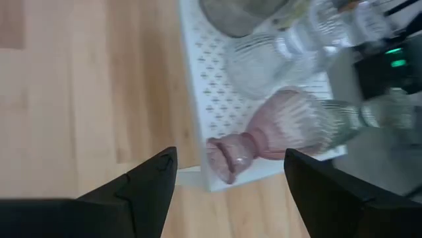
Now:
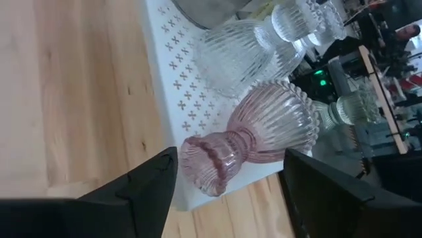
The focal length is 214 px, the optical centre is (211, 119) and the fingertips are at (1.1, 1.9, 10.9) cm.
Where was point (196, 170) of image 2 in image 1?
[218, 162]
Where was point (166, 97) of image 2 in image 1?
[197, 103]
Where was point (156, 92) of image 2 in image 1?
[190, 98]
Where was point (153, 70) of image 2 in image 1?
[187, 80]
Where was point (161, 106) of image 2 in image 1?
[192, 110]
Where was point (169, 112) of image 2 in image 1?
[198, 114]
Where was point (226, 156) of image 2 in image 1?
[237, 154]
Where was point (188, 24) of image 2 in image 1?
[220, 36]
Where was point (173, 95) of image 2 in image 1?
[203, 101]
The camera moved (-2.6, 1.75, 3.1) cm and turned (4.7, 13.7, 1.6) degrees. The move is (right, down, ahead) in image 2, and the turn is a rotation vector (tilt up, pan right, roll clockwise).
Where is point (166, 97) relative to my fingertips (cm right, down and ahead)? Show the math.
Same point in image 1: (197, 103)
Lens distortion: small
With the camera's turn undone = (197, 103) rotated by (-4.7, -13.7, -1.6) degrees = (144, 121)
Disparity in y = 121 - 97 = 24 px
Pixels from centre = 121 - 119 = 2 px
Depth = (focal length · move down - pixels from centre · move ahead) / disparity = (214 · 1.75 - 2 · 3.1) / 24 = (374.5 - 6.2) / 24 = 368.3 / 24 = 15.3 cm
Right of the camera = (x - centre x) · depth / focal length = (166 - 211) · 15.3 / 214 = -3.2 cm
Down from the camera = (y - centre y) · depth / focal length = (97 - 119) · 15.3 / 214 = -1.6 cm
Offset = (right, down, depth) - fingertips = (-3.2, -1.6, 15.3) - (1.1, 1.9, 10.9) = (-4.3, -3.5, 4.4) cm
Between the fingers? no
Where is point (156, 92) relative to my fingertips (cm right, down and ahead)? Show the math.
Same point in image 1: (190, 98)
Lens distortion: small
With the camera's turn undone = (190, 98) rotated by (-4.7, -13.7, -1.6) degrees = (136, 116)
Disparity in y = 116 - 92 = 24 px
Pixels from centre = 116 - 119 = -3 px
Depth = (focal length · move down - pixels from centre · move ahead) / disparity = (214 · 1.75 - (-3) · 3.1) / 24 = (374.5 - (-9.3)) / 24 = 383.8 / 24 = 16.0 cm
Right of the camera = (x - centre x) · depth / focal length = (156 - 211) · 16.0 / 214 = -4.1 cm
Down from the camera = (y - centre y) · depth / focal length = (92 - 119) · 16.0 / 214 = -2.0 cm
Offset = (right, down, depth) - fingertips = (-4.1, -2.0, 16.0) - (1.1, 1.9, 10.9) = (-5.2, -3.9, 5.1) cm
Between the fingers? no
